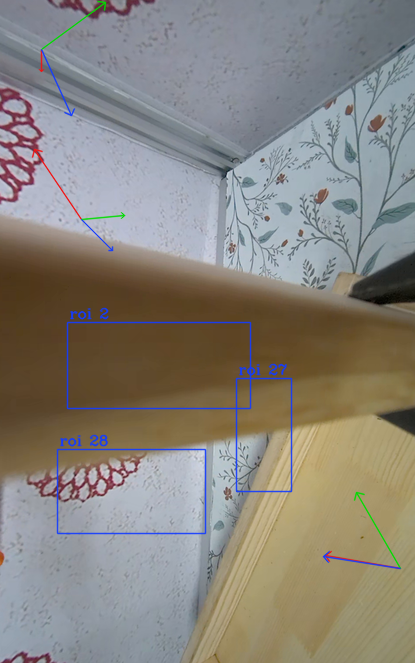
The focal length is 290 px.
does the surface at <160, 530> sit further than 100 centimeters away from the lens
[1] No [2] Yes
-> [1]
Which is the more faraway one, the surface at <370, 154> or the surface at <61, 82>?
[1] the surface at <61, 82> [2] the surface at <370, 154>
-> [1]
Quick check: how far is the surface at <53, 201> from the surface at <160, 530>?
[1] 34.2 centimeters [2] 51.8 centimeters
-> [2]
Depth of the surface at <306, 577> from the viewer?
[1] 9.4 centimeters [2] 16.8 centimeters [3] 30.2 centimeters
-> [3]
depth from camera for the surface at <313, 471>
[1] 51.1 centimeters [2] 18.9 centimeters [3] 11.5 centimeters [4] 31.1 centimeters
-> [4]
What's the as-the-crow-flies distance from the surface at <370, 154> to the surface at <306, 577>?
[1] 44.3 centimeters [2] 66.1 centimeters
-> [1]
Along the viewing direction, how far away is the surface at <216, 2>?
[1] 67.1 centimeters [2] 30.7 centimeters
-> [2]
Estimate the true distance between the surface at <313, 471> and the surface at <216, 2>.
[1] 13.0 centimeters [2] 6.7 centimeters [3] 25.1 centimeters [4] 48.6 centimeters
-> [4]
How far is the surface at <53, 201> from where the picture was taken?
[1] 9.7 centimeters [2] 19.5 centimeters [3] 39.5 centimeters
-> [3]
